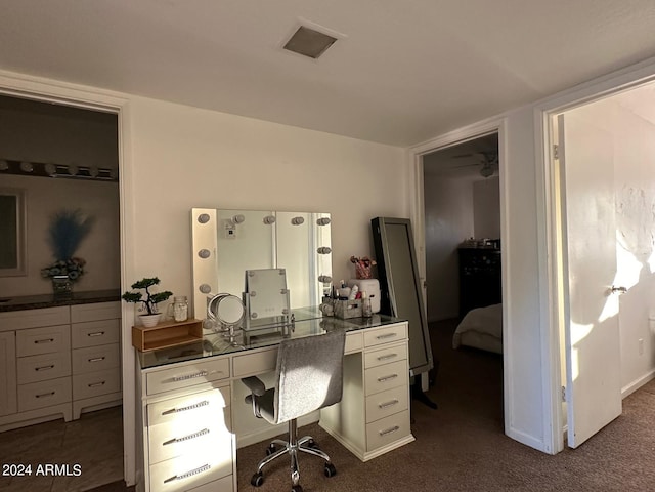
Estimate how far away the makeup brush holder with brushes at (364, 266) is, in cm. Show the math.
Endpoints: (350, 262), (375, 262)
Real size ~ 21.0 cm
Size in the image = 375 - 350 = 25 px
Focal length ~ 330 px
Depth = focal length * real size / size in the image = 330 * 21.0 / 25 = 277.2 cm
